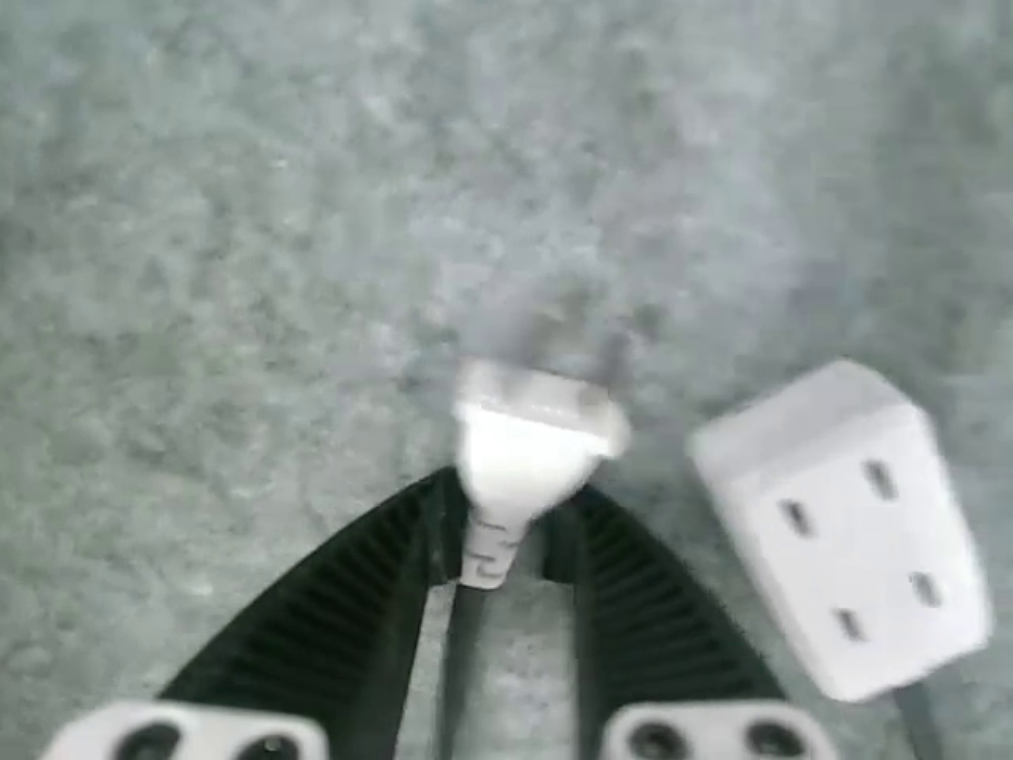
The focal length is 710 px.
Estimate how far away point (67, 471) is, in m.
0.117
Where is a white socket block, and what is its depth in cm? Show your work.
Position in the image: (847, 531)
Edge pixels: (752, 581), (950, 482)
Span in pixels = sqrt((950 - 752)**2 + (581 - 482)**2) = 221 px
Physical span ~ 3.1 cm
Distance = focal length * physical span / span in pixels = 710 * 3.1 / 221 = 10.0 cm
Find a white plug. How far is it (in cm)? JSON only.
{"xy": [531, 436], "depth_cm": 10.3}
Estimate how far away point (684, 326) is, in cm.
10.9
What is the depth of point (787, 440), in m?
0.097
